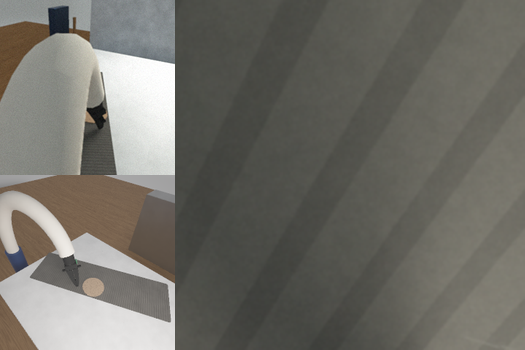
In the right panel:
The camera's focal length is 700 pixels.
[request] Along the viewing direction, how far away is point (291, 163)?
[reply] ~6.5cm
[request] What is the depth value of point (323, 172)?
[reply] ~6.6cm
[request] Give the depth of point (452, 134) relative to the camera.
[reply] ~6.4cm
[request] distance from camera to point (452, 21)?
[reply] ~5.8cm
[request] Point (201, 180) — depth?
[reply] ~6.6cm
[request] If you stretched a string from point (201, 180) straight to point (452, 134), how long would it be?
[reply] ~2.3cm
